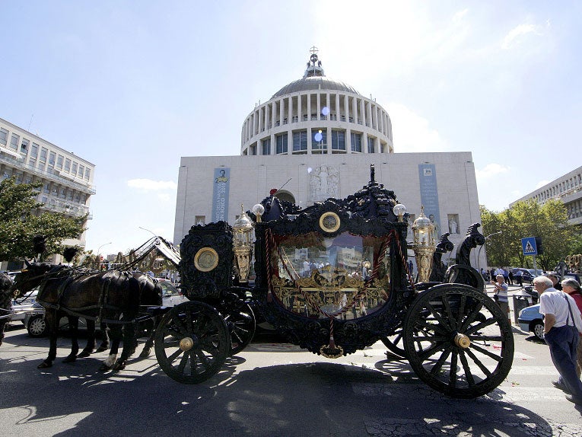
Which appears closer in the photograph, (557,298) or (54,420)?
(54,420)

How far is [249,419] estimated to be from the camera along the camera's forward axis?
11.5 ft

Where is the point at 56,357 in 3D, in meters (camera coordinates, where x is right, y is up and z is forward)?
(-4.58, -2.72, 6.19)

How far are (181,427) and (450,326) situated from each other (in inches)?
137

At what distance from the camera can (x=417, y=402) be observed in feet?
13.0

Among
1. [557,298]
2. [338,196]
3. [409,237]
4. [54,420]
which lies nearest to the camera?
[54,420]

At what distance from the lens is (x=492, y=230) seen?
38242 mm

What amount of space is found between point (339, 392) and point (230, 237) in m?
2.74

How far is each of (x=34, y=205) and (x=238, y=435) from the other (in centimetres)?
1770

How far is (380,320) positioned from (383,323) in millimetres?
74

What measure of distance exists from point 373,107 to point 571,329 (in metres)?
50.8

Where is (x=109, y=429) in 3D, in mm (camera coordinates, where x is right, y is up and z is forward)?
(-1878, -2183, 3284)

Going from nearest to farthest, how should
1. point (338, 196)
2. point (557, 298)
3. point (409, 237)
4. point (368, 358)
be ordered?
point (557, 298) < point (368, 358) < point (409, 237) < point (338, 196)

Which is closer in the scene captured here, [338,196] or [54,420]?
[54,420]

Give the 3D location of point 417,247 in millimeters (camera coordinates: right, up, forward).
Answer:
(1956, -453, 4888)

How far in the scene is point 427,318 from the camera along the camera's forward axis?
192 inches

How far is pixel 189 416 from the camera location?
11.7 ft

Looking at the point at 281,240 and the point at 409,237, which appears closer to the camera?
the point at 281,240

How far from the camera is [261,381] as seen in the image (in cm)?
469

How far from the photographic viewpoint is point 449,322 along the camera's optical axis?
13.9ft

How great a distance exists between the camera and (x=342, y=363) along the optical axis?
5.78 m

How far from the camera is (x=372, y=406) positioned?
380 centimetres

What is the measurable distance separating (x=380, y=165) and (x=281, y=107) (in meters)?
20.0
